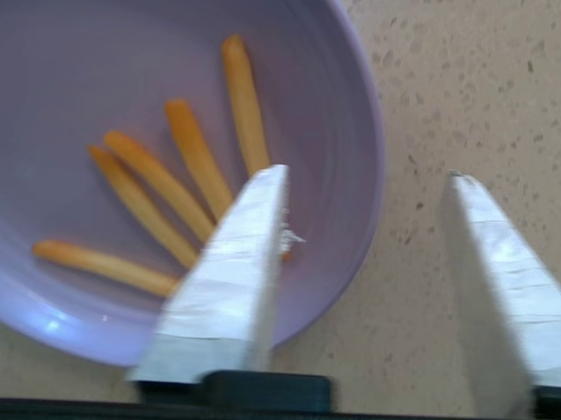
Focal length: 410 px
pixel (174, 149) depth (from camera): 16.6 centimeters
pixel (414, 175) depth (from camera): 17.0 centimeters
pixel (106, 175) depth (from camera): 17.0 centimeters
